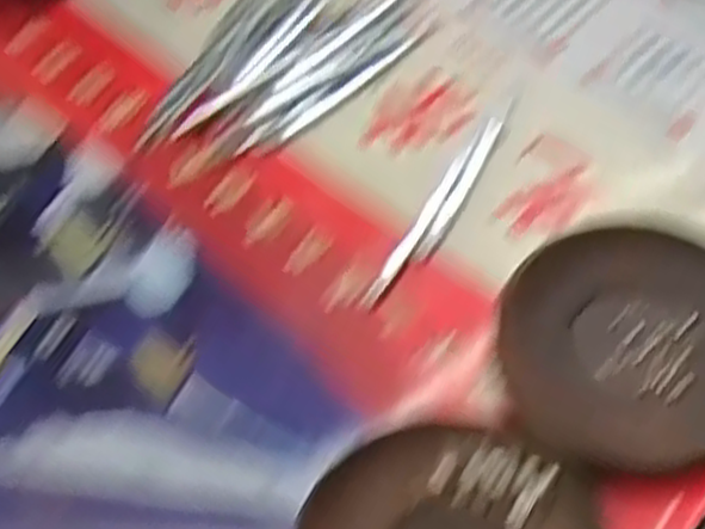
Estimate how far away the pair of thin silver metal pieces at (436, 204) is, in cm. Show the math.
Edge pixels: (502, 118), (373, 308)
Real size ≈ 10.8 cm
Size in pixels = sqrt((502 - 373)^2 + (308 - 118)^2) = 230 px
Focal length ≈ 890 px
Distance = focal length * real size / size in pixels = 890 * 10.8 / 230 = 41.8 cm
